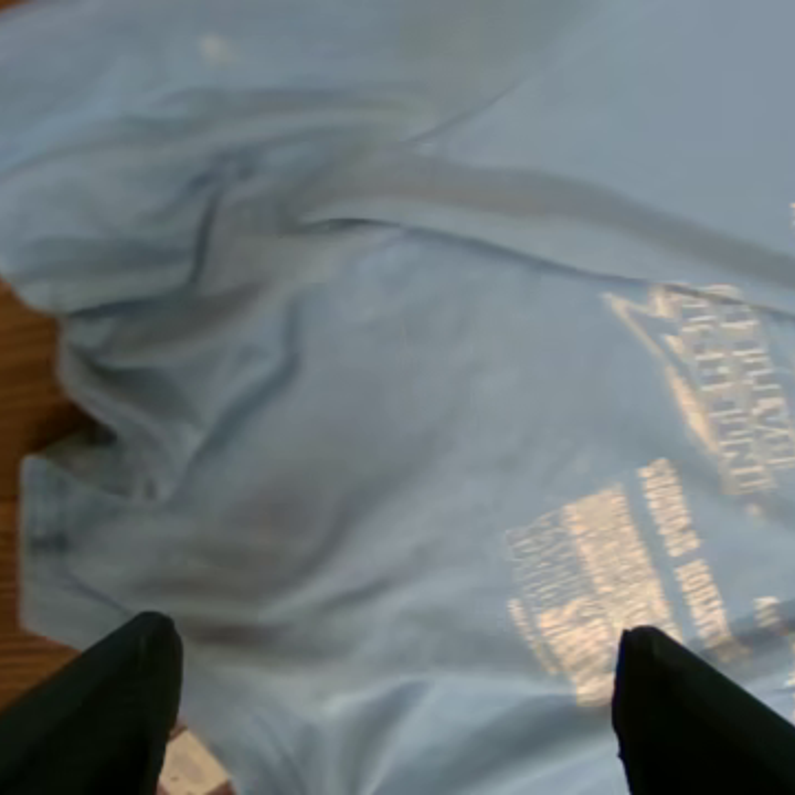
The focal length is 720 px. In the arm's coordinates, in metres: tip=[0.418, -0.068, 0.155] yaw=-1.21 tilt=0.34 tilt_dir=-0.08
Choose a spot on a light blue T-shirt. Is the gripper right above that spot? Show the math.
Light blue T-shirt: at (573, 299)
Spot straight below the gripper: (331, 427)
Offset right in the picture ≈ 0.085 m
Offset up in the picture ≈ 0.045 m
Picture right, in the arm's axes = (cos(yaw), sin(yaw)) = (cos(-1.21), sin(-1.21)) = (0.353, -0.936)
Picture up, in the arm's axes = (-sin(yaw), cos(yaw)) = (0.936, 0.353)
Move = offset right * picture right + offset up * picture up = 0.085 * (0.353, -0.936) + 0.045 * (0.936, 0.353) = (0.072, -0.064) m
Target = tip + move = (0.418, -0.068) + (0.072, -0.064) = (0.490, -0.132) m
Length of the move = sqrt(0.072^2 + (-0.064)^2) = 0.096 m
Lined up (within 0.02 m)? 0.096 >= 0.02, so no
